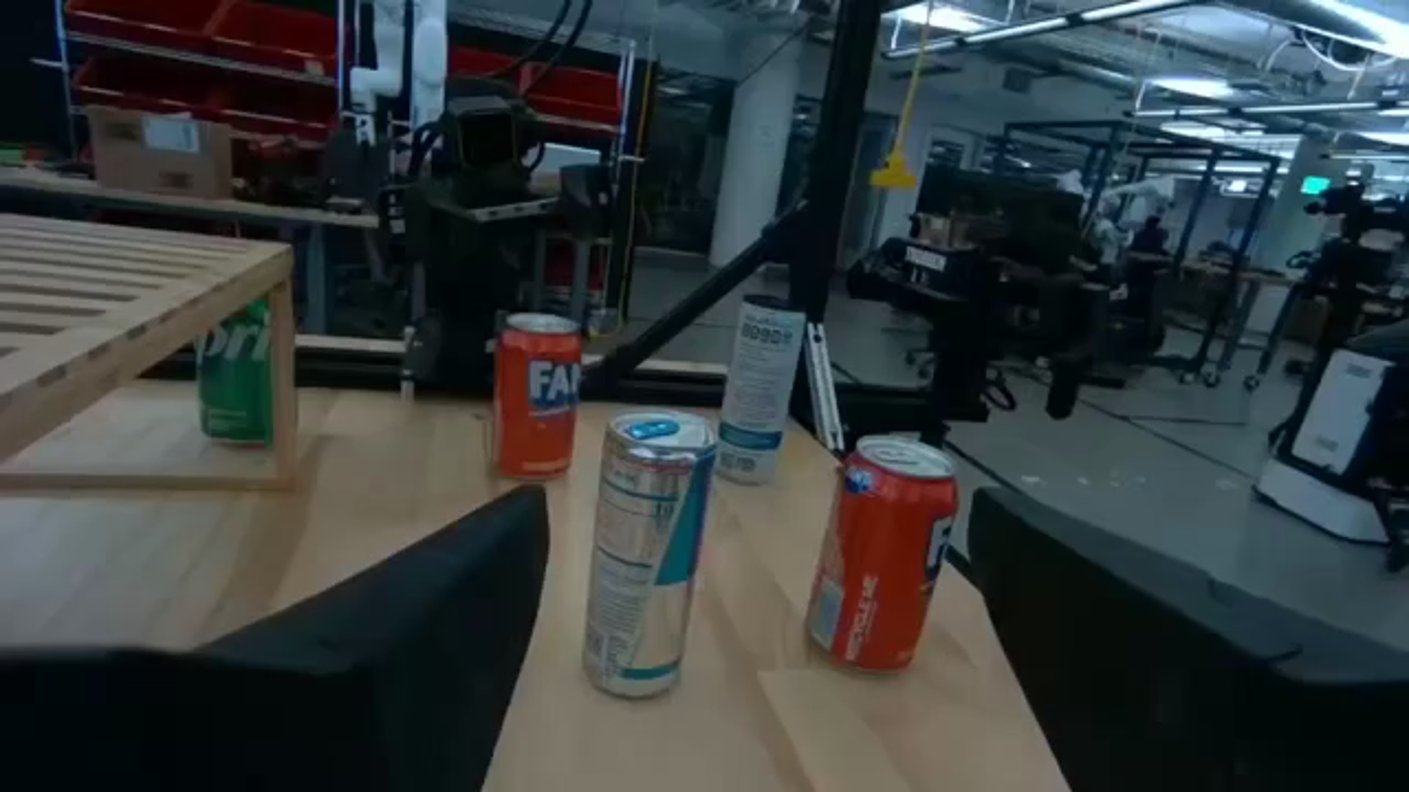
1. How wide is the slim can located at (657, 449), so I know how far to open the claw? Tell me briefly.
4.8 centimetres, roughly.
2. how far away is the green aluminium can located at (232, 350) from the slim can located at (657, 449)
Tell me briefly.
Just about 38.9 centimetres.
3. Please estimate the real-world length of the slim can located at (657, 449), taking its longest visible dimension. Tell me briefly.
Somewhere around 14.3 centimetres.
